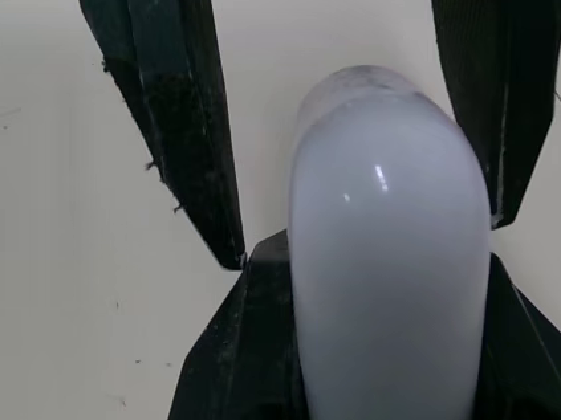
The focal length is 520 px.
The range from the camera to point (498, 88) is 72 millimetres.
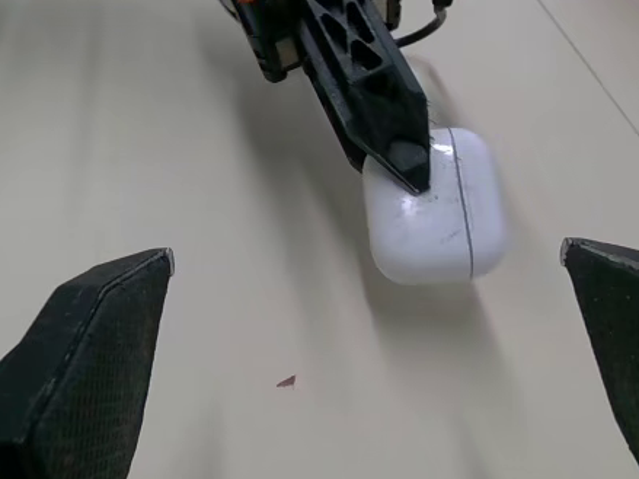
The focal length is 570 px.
The range from the camera to point (95, 208) is 246 millimetres.
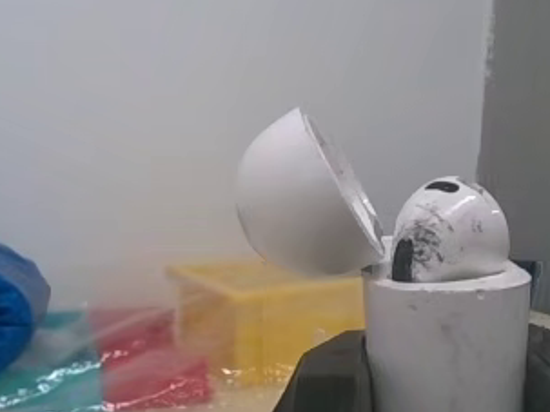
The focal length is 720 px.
The range from the camera to point (186, 389) is 524 millimetres.
